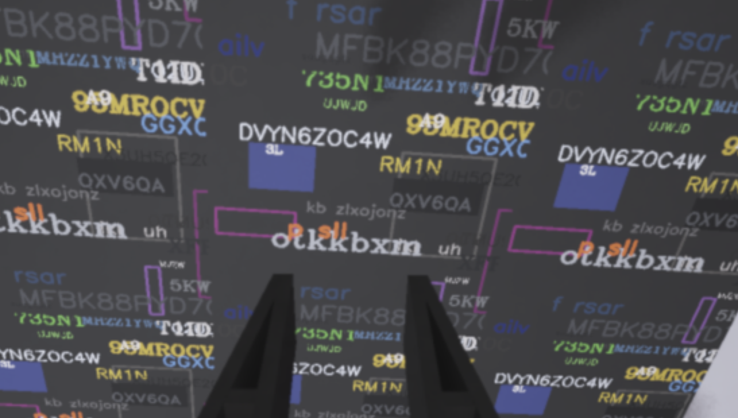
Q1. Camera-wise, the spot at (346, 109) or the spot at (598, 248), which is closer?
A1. spot at (346, 109)

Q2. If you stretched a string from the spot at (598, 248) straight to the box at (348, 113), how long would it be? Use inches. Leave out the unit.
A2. 3.2

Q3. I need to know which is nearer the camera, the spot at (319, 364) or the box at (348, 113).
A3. box at (348, 113)

